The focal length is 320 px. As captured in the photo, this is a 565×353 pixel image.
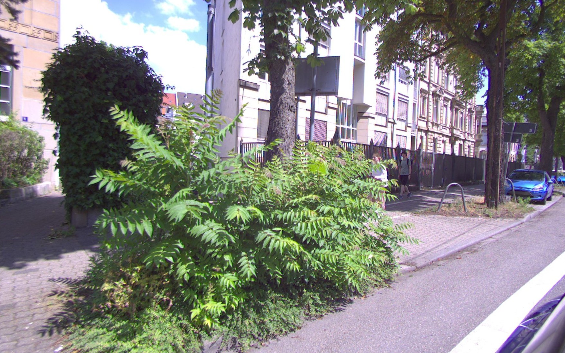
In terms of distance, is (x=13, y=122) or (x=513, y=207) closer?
(x=13, y=122)

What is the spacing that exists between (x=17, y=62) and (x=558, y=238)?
10.7 meters

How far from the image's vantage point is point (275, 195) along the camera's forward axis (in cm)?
318

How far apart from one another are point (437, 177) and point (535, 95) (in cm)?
768

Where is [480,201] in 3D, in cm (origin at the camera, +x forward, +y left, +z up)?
(1149, -697, -85)

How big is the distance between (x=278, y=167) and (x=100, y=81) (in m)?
3.54

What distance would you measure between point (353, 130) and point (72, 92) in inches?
866

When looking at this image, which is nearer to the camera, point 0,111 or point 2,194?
point 2,194

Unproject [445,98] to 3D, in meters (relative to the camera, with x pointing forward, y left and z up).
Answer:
(35.27, -17.89, 8.28)

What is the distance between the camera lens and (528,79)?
666 inches

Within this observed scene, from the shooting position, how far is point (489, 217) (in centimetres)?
929

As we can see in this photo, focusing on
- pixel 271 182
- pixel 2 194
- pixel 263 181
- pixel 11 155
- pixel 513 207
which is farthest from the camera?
pixel 513 207

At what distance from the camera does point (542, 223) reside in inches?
350

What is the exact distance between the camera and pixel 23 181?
8736mm

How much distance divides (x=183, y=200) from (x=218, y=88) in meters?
1.08

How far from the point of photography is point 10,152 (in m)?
7.96

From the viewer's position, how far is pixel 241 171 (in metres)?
3.24

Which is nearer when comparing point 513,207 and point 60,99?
point 60,99

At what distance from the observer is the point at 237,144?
2.99 m

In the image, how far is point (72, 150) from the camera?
5.17 meters

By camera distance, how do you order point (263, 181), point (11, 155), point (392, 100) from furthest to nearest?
1. point (392, 100)
2. point (11, 155)
3. point (263, 181)

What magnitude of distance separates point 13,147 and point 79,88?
4.92 m

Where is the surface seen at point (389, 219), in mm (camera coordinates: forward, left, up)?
(8119, -2671, -1038)
